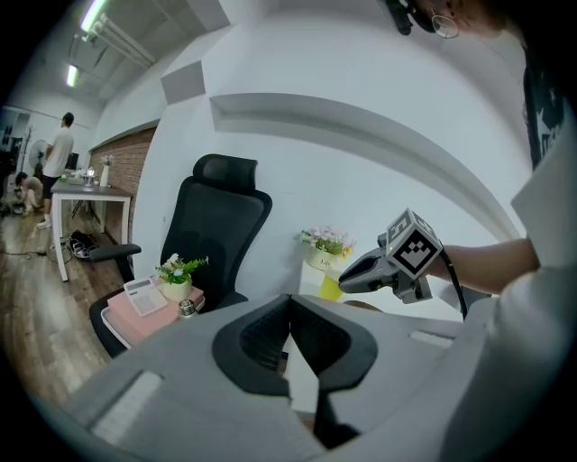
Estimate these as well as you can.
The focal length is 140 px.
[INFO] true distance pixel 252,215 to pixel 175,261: 14.4 in
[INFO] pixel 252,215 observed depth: 23.3 in
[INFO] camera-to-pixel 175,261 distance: 16.4 in
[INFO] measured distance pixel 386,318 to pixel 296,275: 25.7 in
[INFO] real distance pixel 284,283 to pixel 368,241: 19.1 in
